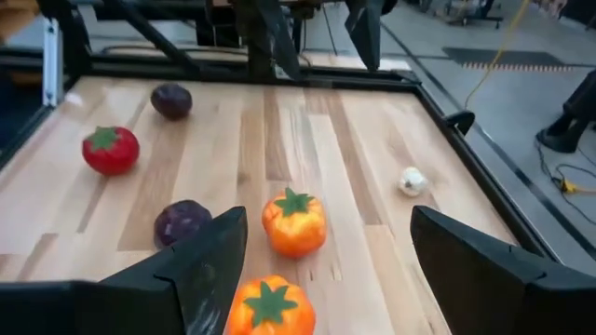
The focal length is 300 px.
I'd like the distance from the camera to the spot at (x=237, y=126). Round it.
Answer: Roughly 58 centimeters
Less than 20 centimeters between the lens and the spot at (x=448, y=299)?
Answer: Yes
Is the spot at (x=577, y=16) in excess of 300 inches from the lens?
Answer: No
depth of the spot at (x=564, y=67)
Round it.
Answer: Roughly 368 centimeters
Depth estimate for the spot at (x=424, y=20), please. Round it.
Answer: Roughly 438 centimeters
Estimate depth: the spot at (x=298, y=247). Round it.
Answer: Roughly 34 centimeters
